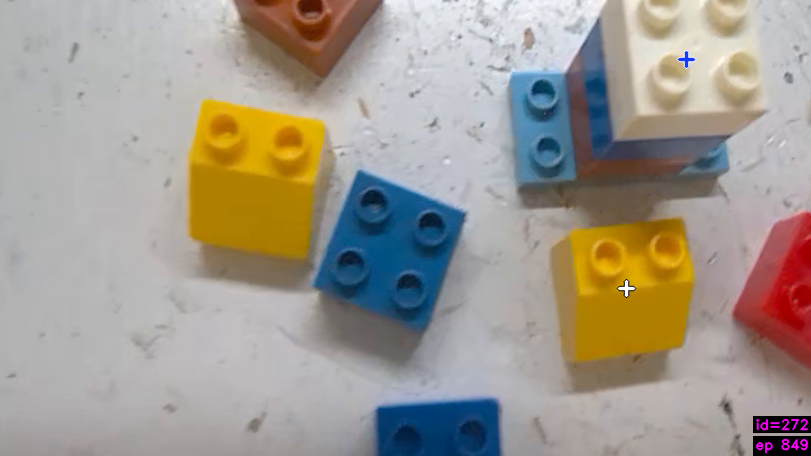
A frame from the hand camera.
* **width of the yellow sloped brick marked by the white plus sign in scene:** 0.035m
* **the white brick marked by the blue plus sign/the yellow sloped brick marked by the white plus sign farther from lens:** the yellow sloped brick
